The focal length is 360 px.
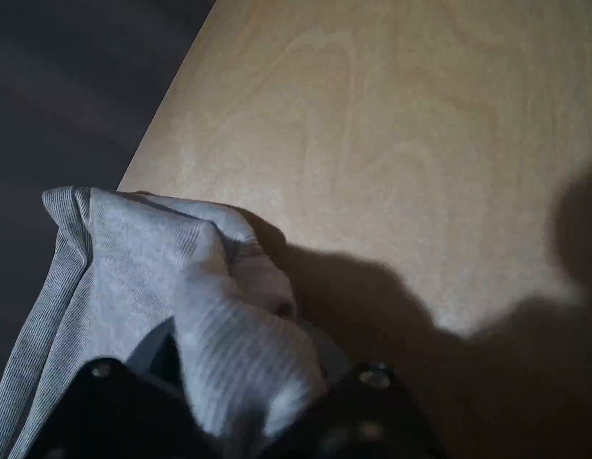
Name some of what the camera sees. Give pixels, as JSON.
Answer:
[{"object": "bunched beige fabric", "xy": [160, 247]}]

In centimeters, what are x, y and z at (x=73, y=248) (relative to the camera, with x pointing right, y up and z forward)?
(-13.5, -1.3, 19.7)

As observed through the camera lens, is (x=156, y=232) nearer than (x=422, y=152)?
No

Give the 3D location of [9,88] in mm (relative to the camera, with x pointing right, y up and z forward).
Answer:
(-510, 252, 516)

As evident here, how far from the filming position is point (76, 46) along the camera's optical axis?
56.7 centimetres

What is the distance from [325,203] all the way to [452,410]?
0.070 m

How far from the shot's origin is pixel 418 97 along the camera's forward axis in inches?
4.46

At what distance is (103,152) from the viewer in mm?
671

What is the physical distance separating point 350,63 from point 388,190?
0.199ft

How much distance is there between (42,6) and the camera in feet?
1.648

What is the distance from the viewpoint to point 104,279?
0.163 meters

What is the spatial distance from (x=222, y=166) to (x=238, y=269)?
73 mm

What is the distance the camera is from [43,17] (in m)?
0.511

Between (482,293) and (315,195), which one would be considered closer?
(482,293)

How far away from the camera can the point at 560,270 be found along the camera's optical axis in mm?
77

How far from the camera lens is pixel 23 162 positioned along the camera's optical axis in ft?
1.890

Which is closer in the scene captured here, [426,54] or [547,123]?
[547,123]
